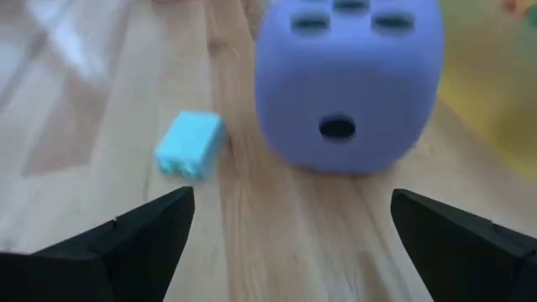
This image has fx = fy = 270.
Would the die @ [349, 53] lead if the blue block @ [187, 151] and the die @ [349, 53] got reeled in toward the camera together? Yes.
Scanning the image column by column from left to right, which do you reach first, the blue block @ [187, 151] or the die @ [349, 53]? The blue block.
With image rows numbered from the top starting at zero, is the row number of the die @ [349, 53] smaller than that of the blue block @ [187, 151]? Yes.
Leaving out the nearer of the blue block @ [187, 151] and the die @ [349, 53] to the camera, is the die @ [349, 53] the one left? No.
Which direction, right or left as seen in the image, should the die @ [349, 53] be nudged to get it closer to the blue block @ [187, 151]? Left.
